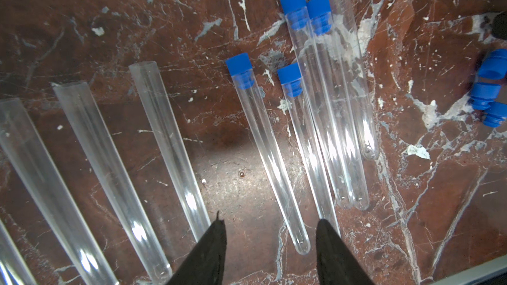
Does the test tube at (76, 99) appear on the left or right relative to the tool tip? left
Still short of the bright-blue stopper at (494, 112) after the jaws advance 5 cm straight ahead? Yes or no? yes
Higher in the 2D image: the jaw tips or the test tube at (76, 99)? the test tube at (76, 99)
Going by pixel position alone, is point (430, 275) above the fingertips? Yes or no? no
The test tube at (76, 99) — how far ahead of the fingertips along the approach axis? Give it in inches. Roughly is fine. 2
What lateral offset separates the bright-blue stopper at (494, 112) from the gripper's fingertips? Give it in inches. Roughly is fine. right 8
